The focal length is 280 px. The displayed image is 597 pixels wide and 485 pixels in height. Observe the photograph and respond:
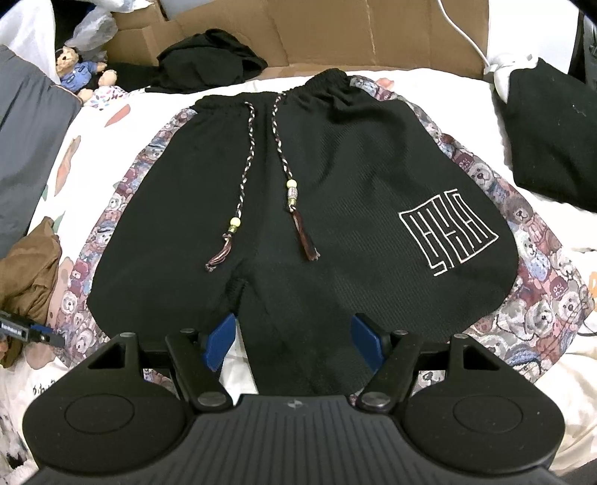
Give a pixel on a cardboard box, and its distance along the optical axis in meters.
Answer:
(335, 34), 0.439 meters

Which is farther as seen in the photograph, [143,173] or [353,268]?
[143,173]

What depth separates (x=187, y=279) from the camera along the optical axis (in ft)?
0.89

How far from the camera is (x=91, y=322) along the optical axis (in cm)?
28.6

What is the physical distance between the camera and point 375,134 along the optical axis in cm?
31.2

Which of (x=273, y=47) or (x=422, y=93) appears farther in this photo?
(x=273, y=47)

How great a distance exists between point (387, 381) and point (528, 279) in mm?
236

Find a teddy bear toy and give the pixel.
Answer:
(75,69)

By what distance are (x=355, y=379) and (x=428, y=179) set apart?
21.3cm

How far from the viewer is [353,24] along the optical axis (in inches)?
15.88

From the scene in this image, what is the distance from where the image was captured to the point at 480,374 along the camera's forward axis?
0.191ft

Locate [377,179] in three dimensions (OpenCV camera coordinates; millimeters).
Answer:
(86, -79, 284)

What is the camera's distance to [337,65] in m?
0.51

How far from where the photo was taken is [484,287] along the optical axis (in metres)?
0.21

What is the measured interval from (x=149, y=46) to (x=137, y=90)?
146 millimetres

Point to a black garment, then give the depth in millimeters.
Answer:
(212,59), 503 millimeters

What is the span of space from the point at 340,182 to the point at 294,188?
5.0cm

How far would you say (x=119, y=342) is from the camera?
0.247ft

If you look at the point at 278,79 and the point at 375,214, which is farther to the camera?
the point at 278,79

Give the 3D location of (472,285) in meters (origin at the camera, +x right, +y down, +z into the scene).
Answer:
(0.156, 0.030, 0.211)
